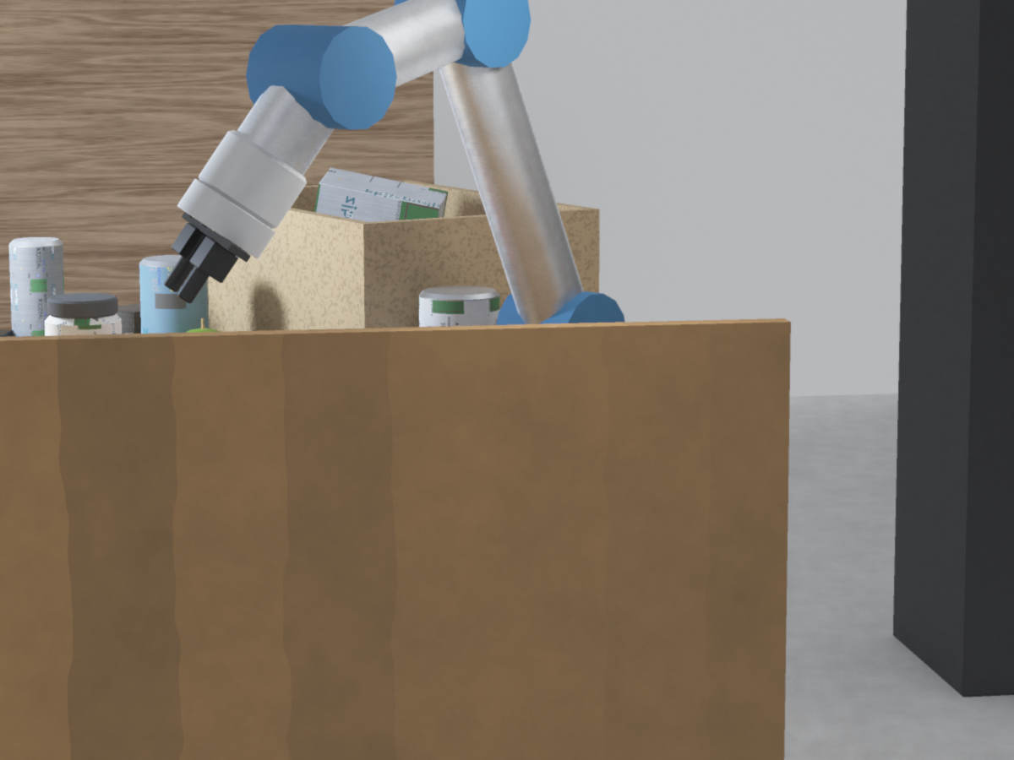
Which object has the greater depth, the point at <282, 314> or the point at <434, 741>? the point at <282, 314>
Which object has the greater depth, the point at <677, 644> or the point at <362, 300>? the point at <362, 300>
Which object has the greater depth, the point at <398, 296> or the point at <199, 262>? the point at <398, 296>
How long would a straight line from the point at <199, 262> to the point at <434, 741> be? ~0.43 meters
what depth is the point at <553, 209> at ~2.22 meters
